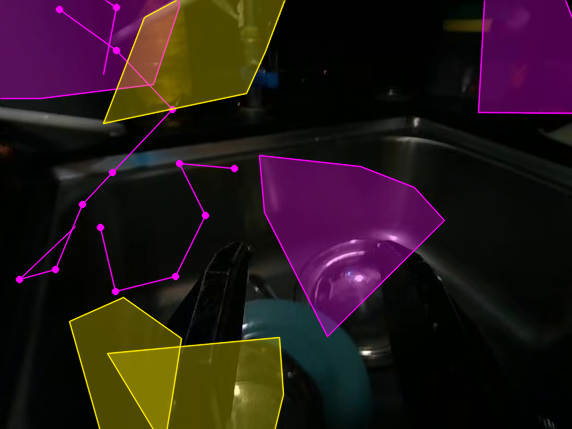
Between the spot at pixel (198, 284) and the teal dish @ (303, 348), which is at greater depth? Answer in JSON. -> {"value": "teal dish @ (303, 348)"}
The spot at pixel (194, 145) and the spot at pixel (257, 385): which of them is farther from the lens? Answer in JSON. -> {"value": "spot at pixel (194, 145)"}
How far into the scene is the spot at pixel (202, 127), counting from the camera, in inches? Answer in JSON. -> {"value_in": 18.5}
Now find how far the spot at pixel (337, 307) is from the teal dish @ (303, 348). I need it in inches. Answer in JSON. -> {"value_in": 3.6}
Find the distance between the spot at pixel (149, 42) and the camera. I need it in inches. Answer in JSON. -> {"value_in": 16.9}
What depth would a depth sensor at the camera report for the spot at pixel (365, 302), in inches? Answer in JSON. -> {"value_in": 17.7}
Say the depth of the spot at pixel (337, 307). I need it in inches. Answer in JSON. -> {"value_in": 17.6}
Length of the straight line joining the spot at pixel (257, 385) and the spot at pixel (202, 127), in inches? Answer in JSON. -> {"value_in": 12.2}
